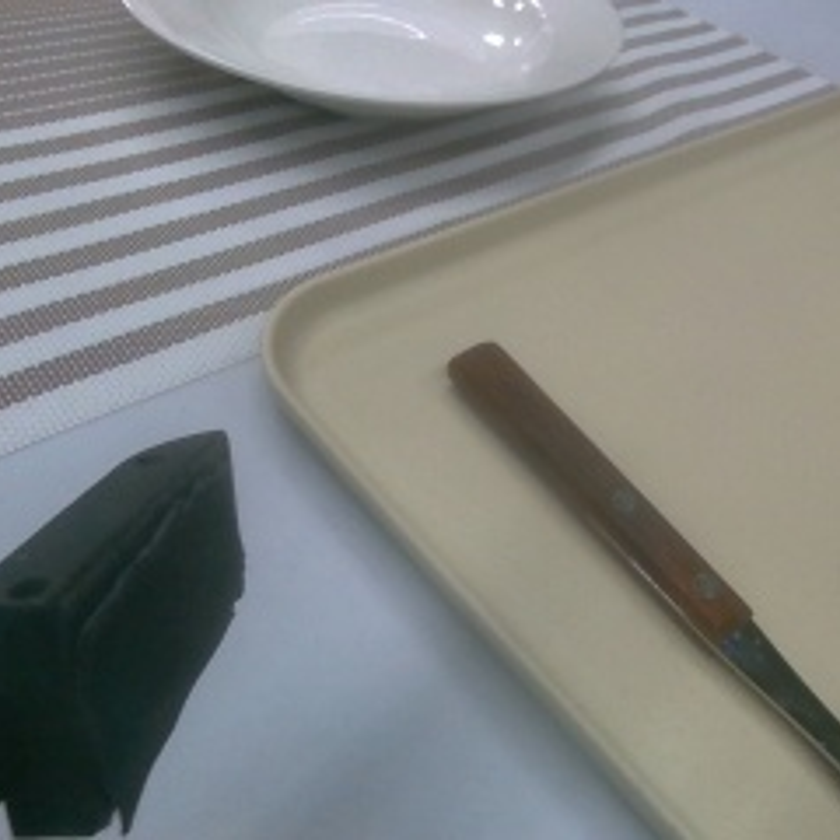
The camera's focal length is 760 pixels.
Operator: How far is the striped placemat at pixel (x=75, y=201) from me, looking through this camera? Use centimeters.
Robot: approx. 25.0 cm
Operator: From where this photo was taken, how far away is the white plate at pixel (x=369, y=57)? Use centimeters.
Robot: approx. 34.5 cm
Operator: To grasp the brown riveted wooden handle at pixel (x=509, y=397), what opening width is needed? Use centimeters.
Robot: approx. 1.4 cm
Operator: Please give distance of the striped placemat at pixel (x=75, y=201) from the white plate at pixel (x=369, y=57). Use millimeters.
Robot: approx. 157 mm
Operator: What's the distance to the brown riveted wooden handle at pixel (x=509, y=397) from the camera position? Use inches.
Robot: approx. 7.9 in
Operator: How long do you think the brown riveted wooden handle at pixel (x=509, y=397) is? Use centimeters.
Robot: approx. 9.6 cm
